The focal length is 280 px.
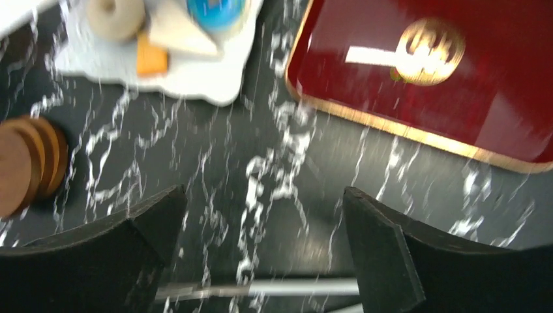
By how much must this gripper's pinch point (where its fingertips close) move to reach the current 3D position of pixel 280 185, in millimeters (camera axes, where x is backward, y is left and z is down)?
(-136, -11, 9)

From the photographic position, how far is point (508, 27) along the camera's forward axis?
242 mm

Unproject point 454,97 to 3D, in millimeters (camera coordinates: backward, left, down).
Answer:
(-249, -158, -55)

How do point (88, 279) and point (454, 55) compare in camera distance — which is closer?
point (88, 279)

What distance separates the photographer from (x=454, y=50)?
252 mm

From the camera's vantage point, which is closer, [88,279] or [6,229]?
[88,279]

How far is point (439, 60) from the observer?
25.5cm

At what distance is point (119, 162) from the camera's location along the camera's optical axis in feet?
1.101

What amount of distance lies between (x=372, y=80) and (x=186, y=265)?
26.9cm

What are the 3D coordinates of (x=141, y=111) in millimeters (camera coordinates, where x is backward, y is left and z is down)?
(-333, 161, -56)

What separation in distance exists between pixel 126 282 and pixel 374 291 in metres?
0.085

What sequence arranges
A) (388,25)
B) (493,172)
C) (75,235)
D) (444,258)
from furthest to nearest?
(388,25) > (493,172) > (75,235) > (444,258)

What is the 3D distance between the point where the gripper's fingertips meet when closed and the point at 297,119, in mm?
152

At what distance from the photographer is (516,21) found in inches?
9.50

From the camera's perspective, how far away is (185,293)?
301 millimetres

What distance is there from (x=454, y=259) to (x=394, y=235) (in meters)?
0.028

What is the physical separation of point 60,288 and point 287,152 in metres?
0.234

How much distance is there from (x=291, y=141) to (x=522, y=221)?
209mm

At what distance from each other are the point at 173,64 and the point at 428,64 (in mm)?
262

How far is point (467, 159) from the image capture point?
0.246 m

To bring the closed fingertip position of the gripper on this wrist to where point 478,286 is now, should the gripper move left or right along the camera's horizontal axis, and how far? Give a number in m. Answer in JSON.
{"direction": "right", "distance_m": 0.047}

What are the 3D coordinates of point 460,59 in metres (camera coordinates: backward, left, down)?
(-0.250, -0.164, -0.089)

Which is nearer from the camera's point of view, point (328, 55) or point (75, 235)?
point (75, 235)

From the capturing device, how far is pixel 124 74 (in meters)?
0.328

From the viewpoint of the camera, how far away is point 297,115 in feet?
0.940

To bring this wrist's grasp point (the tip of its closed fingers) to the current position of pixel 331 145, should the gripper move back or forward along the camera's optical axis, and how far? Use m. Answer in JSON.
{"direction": "forward", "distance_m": 0.127}

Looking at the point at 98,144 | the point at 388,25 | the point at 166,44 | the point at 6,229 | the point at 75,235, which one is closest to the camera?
the point at 75,235
